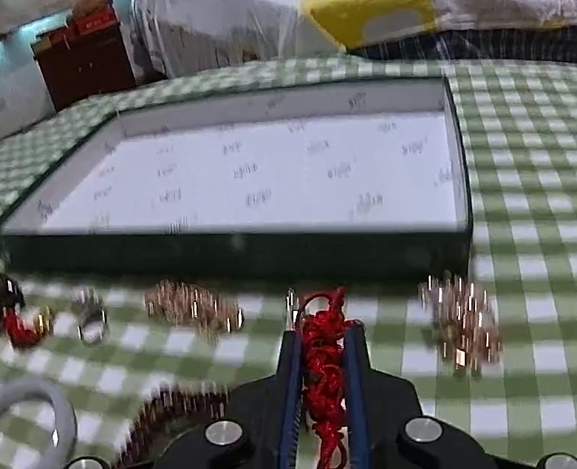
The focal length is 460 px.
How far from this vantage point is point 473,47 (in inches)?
26.63

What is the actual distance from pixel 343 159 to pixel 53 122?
498 mm

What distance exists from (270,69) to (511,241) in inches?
16.93

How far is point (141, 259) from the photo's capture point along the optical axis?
0.253 m

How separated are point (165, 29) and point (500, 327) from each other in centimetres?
163.3

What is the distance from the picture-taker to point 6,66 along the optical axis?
2.062 meters

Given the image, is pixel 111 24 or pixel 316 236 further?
pixel 111 24

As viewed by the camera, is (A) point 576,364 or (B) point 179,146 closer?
(A) point 576,364

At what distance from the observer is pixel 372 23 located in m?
0.608

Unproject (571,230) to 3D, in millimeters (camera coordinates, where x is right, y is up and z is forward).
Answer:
(159, 2, 220)

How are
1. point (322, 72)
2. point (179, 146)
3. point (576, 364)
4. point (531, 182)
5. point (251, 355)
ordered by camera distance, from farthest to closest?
point (322, 72)
point (179, 146)
point (531, 182)
point (251, 355)
point (576, 364)

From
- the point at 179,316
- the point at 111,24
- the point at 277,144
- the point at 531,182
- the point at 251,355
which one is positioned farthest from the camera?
the point at 111,24

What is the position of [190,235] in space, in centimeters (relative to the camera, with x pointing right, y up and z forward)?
(-5.0, -0.1, 22.9)

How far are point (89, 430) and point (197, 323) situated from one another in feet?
0.256

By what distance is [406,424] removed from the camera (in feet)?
0.248

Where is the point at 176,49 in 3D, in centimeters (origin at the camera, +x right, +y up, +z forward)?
(-38.2, 62.0, 140.3)

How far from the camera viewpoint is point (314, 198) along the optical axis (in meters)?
0.293

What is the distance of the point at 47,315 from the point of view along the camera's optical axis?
24.7cm

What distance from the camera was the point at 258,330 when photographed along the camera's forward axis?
214mm

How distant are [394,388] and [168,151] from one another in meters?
0.356

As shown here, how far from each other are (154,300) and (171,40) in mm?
1440

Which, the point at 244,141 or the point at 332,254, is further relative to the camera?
the point at 244,141

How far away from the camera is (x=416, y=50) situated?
64.7cm
